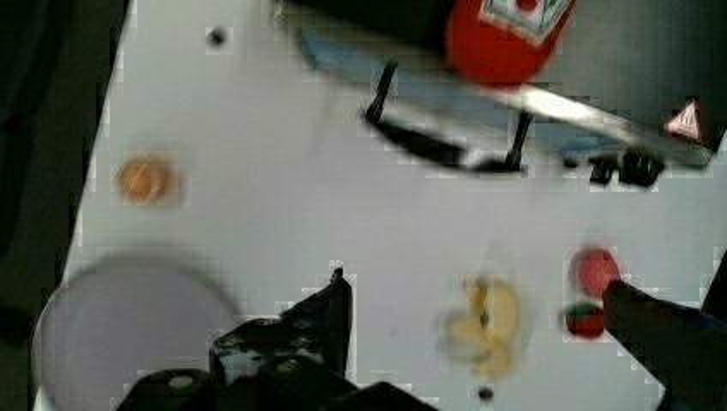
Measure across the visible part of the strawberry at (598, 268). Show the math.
True size ≈ 4.4 cm
Edges: (581, 284), (611, 257)
Apparent size = √((611 − 581)² + (284 − 257)²) = 40 px
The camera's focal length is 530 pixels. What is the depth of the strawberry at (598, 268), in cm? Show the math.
Distance = focal length × true size ÷ apparent size = 530 × 4.4 ÷ 40 = 58.3 cm
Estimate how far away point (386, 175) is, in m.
0.57
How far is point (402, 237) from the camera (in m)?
0.57
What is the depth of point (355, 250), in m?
0.56
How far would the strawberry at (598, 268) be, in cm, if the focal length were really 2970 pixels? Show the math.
Distance = focal length × true size ÷ apparent size = 2970 × 4.4 ÷ 40 = 326.7 cm
